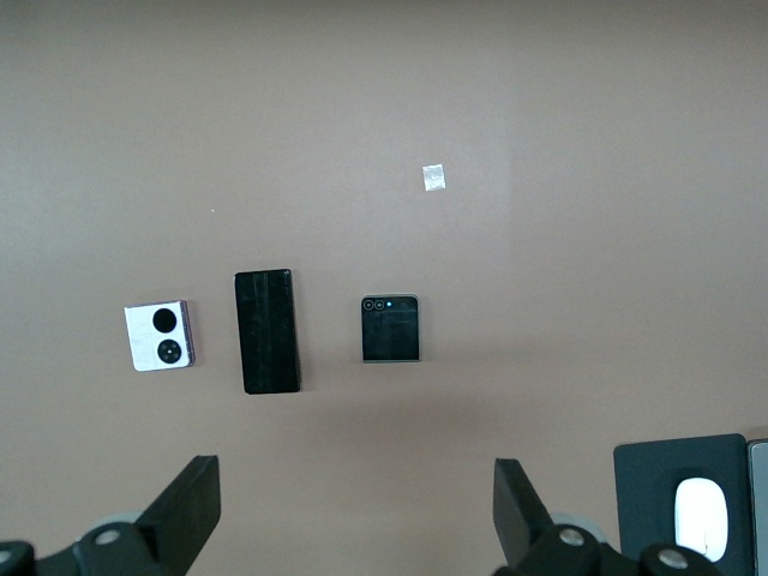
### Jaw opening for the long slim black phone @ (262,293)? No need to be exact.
about 7 centimetres

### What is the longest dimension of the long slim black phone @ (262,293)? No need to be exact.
about 16 centimetres

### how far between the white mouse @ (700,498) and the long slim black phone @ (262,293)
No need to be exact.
about 60 centimetres

